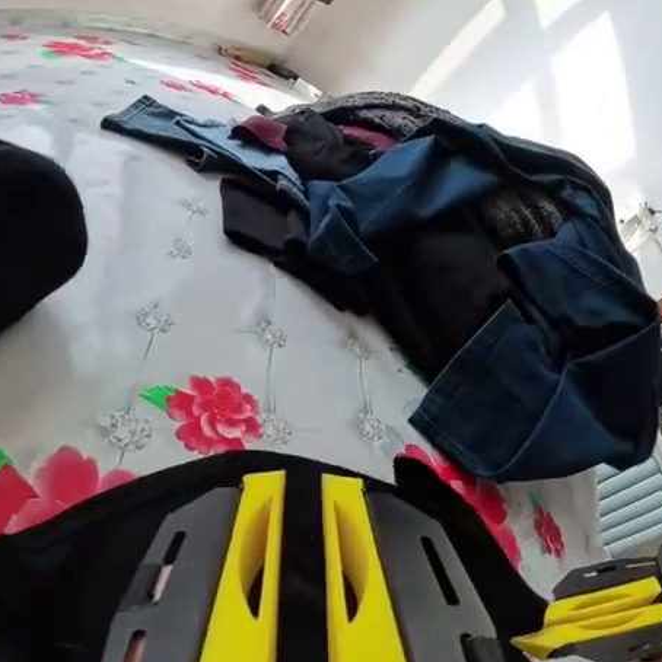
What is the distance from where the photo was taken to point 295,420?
0.369 metres

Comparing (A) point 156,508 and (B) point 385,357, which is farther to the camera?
(B) point 385,357

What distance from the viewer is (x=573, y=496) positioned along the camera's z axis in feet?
1.857

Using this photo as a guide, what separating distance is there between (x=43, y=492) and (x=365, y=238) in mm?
457

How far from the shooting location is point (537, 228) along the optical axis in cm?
61.9

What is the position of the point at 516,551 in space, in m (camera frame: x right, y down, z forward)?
(0.215, 0.231, 0.384)

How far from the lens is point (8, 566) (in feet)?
0.449

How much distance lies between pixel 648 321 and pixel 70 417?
0.708 meters

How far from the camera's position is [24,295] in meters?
0.261

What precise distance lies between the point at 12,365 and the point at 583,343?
2.171 feet

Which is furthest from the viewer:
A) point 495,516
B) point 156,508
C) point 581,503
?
point 581,503

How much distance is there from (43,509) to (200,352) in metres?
0.194

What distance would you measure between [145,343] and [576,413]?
1.649ft

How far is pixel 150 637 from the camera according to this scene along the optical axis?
0.056 metres

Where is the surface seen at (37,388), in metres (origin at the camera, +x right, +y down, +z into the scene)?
(-0.204, 0.025, 0.243)

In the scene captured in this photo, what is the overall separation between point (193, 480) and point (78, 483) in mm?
78

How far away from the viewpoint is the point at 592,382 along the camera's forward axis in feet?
1.683

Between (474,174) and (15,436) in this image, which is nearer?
(15,436)

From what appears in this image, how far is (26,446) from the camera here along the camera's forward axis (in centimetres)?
21.6

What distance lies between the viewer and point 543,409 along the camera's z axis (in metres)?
0.469

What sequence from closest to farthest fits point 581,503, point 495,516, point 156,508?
point 156,508, point 495,516, point 581,503

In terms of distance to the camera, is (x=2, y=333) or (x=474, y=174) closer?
(x=2, y=333)

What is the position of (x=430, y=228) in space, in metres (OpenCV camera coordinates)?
(0.138, -0.150, 0.583)
